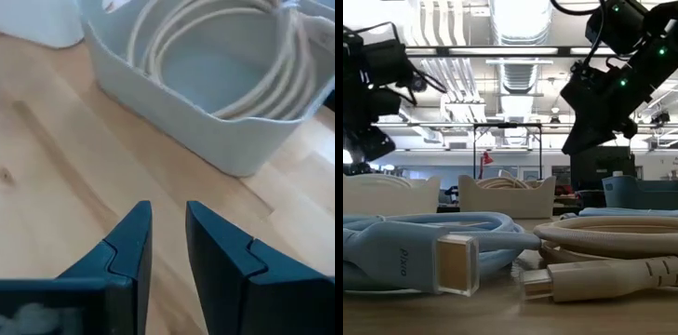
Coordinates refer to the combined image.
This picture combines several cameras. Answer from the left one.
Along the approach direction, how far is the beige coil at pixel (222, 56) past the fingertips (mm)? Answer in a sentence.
In the pointing direction, the distance still to close between the jaws and the beige coil at pixel (222, 56) is 242 millimeters.
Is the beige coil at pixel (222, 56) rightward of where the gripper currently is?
Yes
